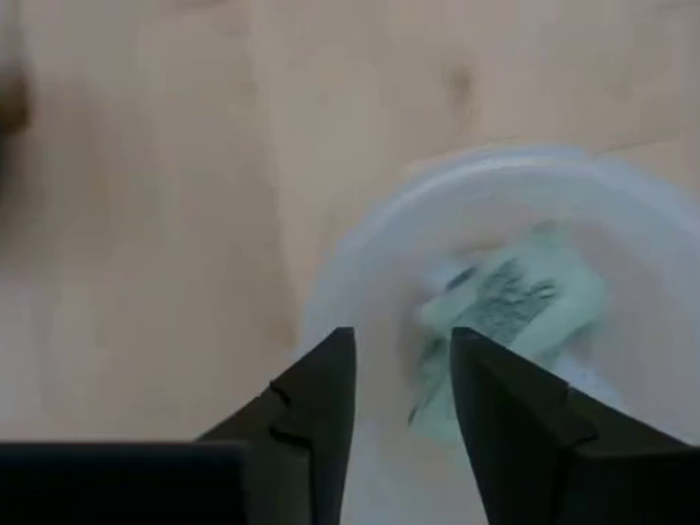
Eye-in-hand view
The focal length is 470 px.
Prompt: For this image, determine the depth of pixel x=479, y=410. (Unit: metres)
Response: 0.087 metres

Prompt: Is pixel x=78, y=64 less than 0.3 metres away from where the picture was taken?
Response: yes

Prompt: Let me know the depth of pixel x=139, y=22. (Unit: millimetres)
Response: 187 millimetres

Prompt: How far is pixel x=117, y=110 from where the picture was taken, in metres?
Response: 0.187 metres

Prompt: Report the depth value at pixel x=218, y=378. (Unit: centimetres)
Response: 17.7 centimetres

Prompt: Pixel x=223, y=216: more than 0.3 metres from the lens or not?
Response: no

